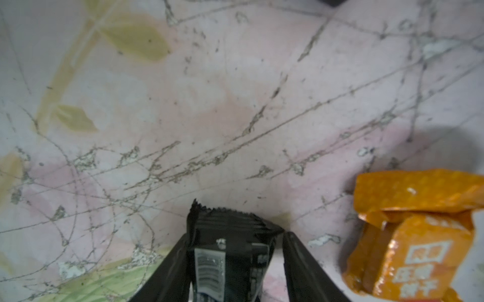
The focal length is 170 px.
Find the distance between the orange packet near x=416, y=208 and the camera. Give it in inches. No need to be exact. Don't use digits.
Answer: three inches
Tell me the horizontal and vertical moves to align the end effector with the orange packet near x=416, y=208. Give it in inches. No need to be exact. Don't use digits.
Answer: three inches to the right / one inch up
